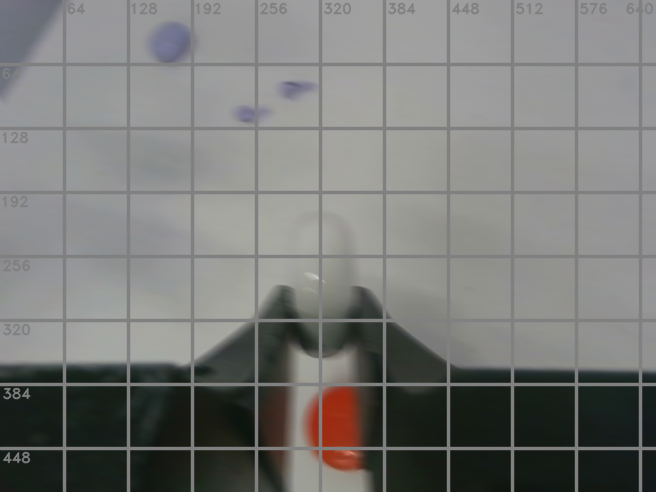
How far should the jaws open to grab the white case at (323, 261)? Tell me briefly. Close to 2.0 cm.
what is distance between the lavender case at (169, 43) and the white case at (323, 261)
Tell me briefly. Approximately 43.0 cm.
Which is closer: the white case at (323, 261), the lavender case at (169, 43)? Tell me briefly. The white case, by the look of it.
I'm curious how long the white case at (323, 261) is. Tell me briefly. 4.9 cm or so.
